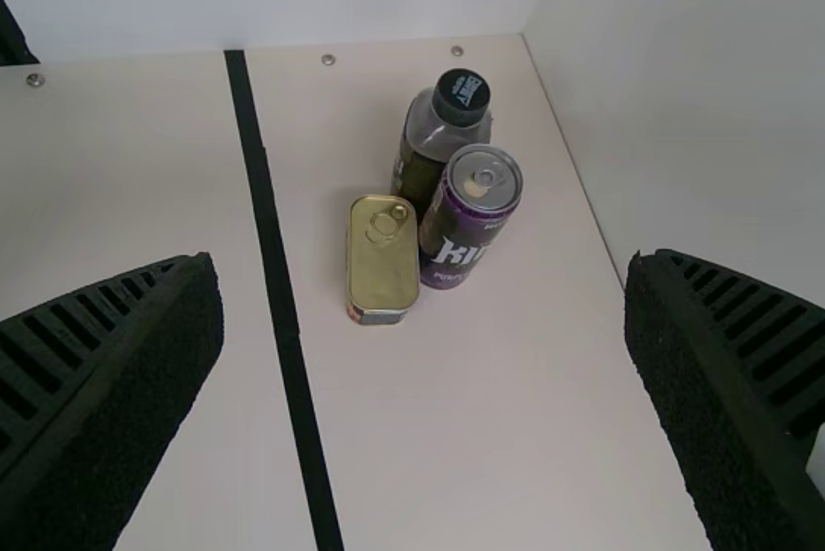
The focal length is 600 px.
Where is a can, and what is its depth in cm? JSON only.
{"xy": [481, 188], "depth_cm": 40.8}
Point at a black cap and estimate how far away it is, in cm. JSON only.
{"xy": [460, 97], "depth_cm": 41.7}
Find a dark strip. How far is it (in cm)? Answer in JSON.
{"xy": [325, 525], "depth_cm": 42.9}
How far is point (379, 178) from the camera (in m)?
0.563
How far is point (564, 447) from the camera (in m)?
0.498
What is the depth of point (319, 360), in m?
0.478
